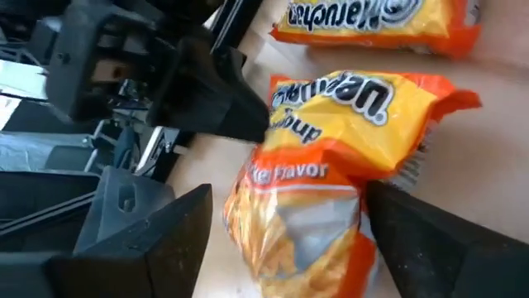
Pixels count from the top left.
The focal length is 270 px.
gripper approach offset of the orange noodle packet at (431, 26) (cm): 2.2
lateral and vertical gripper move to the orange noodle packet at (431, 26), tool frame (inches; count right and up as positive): [+2.2, +2.5]
